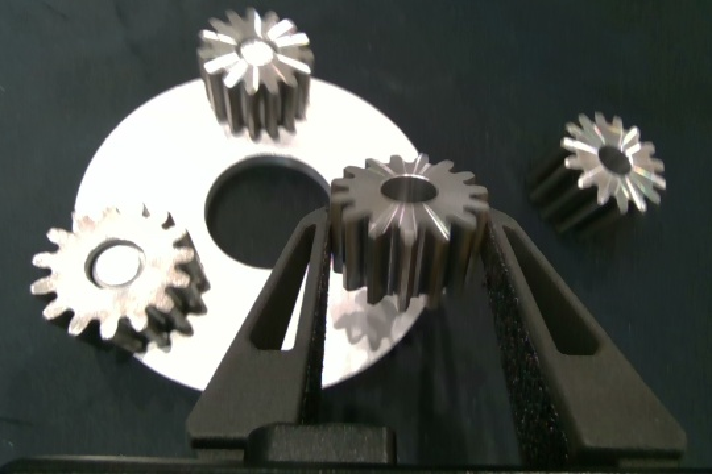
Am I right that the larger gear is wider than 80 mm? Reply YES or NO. NO
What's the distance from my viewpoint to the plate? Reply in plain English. Close to 164 mm.
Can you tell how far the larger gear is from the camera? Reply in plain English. Estimated at 179 mm.
